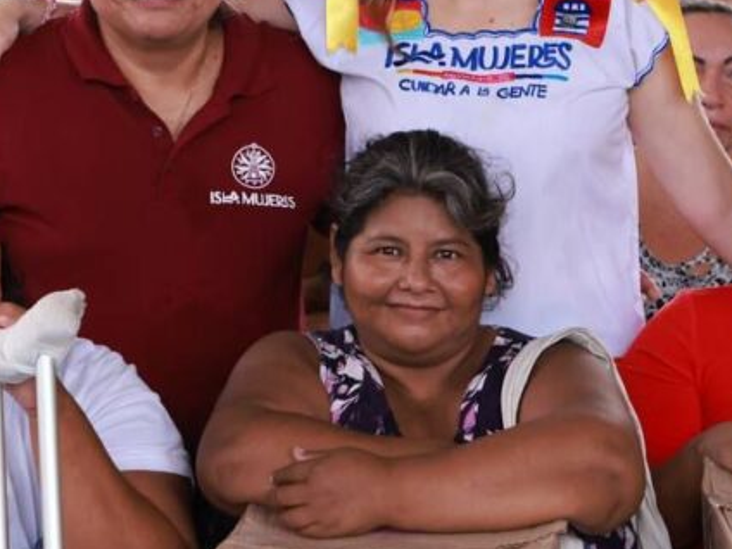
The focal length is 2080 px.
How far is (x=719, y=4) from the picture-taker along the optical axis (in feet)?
16.6

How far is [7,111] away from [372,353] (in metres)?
0.76

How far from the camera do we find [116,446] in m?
3.05

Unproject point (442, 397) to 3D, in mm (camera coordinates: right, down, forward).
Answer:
(118, 189, 3185)

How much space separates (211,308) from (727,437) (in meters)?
0.89

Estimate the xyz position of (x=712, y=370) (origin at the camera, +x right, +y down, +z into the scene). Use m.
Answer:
(0.55, 0.15, 3.31)

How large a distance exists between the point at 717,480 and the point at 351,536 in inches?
21.9

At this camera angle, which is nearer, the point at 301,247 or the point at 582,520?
the point at 582,520

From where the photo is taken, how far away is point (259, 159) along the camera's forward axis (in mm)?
3481

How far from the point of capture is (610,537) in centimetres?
298

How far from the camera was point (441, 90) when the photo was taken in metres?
3.41

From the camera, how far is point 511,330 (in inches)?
130

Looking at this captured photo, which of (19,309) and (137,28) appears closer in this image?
(19,309)

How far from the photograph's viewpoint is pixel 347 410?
10.3ft

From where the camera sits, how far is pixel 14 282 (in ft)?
11.5

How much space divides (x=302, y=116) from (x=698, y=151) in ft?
2.19

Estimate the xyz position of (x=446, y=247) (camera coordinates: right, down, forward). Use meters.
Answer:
(0.12, -0.04, 3.17)

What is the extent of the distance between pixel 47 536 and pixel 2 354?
240 mm

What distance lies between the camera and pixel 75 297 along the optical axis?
2.65 metres

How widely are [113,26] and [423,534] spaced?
1.15 m
